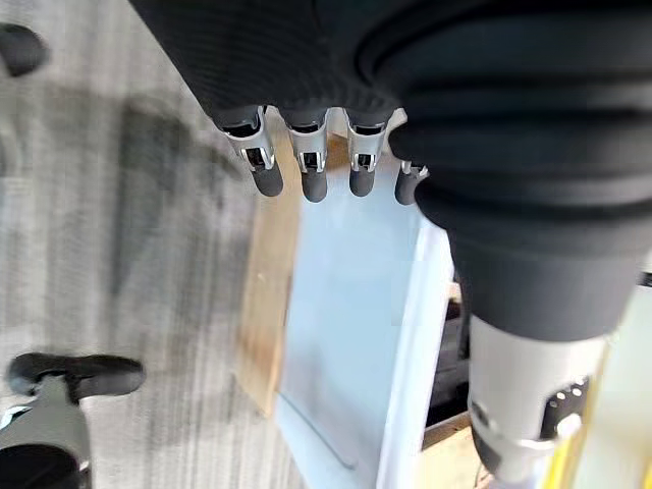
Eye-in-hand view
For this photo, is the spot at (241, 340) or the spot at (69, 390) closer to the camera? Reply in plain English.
Comparing the spot at (241, 340) and the spot at (69, 390), the smaller distance from the camera belongs to the spot at (69, 390).
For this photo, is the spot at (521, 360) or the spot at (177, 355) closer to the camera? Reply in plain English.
Comparing the spot at (521, 360) and the spot at (177, 355), the smaller distance from the camera belongs to the spot at (521, 360).
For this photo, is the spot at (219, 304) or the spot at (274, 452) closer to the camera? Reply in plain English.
Comparing the spot at (219, 304) and the spot at (274, 452), the smaller distance from the camera belongs to the spot at (219, 304).
